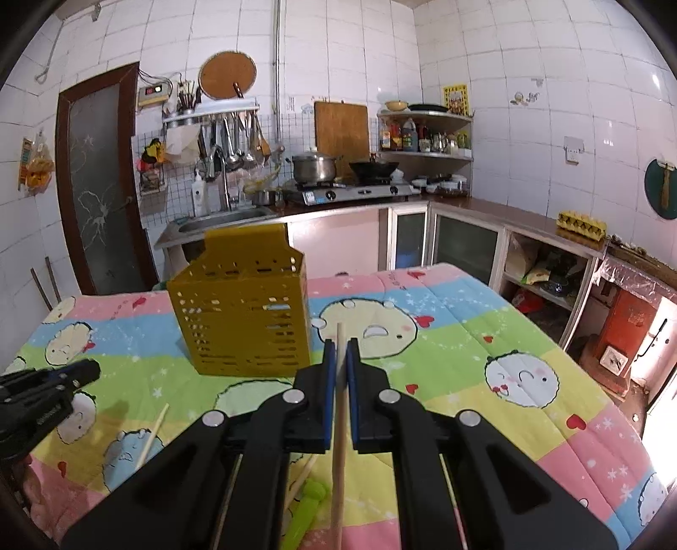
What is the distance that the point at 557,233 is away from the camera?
929mm

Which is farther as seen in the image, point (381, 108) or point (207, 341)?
point (381, 108)

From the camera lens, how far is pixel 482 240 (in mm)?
1271

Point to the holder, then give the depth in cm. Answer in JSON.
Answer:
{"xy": [241, 309], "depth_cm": 25.3}

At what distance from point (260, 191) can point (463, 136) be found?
155.8cm

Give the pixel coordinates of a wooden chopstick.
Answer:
(339, 423)

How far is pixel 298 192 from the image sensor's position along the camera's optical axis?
1.27 meters

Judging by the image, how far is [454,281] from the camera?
0.46 metres

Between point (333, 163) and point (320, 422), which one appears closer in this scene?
point (320, 422)

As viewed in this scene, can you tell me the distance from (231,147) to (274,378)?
1448 mm

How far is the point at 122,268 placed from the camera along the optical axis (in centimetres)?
127.0

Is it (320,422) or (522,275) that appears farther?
(522,275)

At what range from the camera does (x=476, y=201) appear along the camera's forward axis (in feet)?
5.25

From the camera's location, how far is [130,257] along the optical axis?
50.43 inches

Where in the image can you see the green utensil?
(309, 504)

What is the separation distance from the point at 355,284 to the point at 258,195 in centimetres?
126.7

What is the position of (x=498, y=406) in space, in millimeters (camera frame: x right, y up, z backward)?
(167, -135, -211)

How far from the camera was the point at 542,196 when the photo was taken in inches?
50.54

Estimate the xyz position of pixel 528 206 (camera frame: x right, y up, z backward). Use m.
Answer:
(1.308, 0.495, -1.405)

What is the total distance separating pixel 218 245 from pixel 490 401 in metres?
0.36
